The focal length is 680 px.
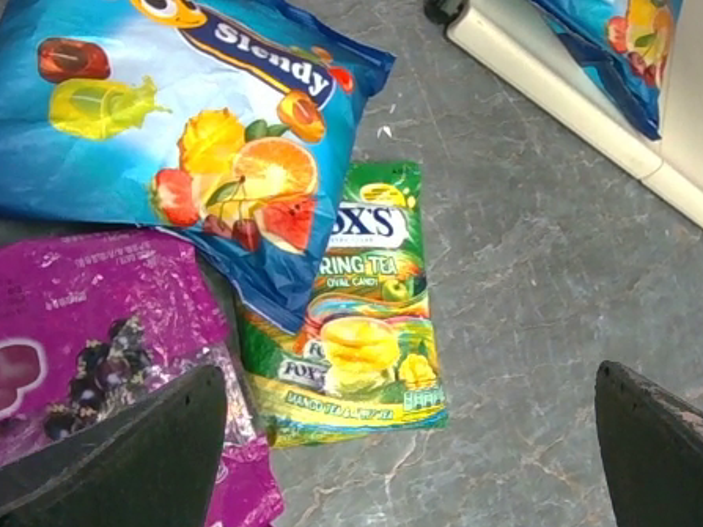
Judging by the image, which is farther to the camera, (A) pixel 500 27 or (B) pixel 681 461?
(A) pixel 500 27

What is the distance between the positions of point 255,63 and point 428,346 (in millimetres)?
189

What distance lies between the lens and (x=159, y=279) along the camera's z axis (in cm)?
30.9

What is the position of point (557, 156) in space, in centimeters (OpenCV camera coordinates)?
(16.7, -8.6, 54.0)

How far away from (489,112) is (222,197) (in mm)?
252

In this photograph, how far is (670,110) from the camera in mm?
592

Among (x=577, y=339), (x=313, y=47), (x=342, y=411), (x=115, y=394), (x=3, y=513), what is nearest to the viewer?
(x=3, y=513)

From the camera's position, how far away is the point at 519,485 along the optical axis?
1.509ft

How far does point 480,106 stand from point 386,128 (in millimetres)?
93

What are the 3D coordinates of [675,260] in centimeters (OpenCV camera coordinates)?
(30.0, -0.3, 60.4)

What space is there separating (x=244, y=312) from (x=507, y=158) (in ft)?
0.823

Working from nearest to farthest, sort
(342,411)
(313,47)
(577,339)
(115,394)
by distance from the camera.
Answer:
(115,394) → (342,411) → (313,47) → (577,339)

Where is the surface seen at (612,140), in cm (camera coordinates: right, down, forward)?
(21.7, -10.2, 55.1)

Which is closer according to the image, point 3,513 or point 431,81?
point 3,513

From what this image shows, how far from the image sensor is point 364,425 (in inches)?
14.78

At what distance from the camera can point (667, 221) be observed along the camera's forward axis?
1.996ft

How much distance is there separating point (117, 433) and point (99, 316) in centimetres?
20.2

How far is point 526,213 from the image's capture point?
0.510 meters

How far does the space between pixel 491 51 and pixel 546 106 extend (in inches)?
2.72

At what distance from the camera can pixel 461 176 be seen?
1.582 feet

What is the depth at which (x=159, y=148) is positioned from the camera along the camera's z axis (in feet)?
1.038

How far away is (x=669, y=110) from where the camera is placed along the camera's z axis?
59.0 cm

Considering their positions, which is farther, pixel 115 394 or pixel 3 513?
pixel 115 394
